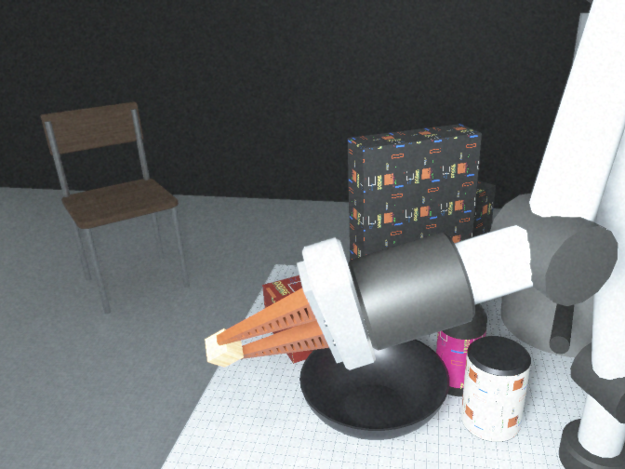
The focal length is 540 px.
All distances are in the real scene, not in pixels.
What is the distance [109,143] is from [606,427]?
2570 mm

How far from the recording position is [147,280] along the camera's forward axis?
9.249ft

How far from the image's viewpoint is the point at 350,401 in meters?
0.721

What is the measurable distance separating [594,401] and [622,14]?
0.398 meters

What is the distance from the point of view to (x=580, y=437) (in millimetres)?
592

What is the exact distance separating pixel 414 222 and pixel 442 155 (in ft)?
0.337

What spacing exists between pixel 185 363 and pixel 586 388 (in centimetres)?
185.3

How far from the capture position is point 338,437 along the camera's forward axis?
671mm

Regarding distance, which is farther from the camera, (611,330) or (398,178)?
(398,178)

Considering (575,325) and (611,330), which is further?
(575,325)

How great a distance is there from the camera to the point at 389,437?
620mm

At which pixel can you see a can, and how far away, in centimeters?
(495,388), 60.9 centimeters

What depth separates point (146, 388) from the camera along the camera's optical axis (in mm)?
2074

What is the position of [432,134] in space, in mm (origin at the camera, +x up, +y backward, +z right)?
(140, -745, 167)

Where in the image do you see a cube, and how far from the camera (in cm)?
(222, 351), 38.1 cm

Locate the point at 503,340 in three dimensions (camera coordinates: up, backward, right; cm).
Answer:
(-13.0, -65.0, 23.5)

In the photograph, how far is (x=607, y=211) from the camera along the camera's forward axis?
1.474 ft

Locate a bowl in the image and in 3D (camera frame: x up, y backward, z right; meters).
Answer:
(377, 391), at (-0.214, -0.735, 0.089)

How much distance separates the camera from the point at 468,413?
0.652 meters

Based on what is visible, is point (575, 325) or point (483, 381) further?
point (575, 325)
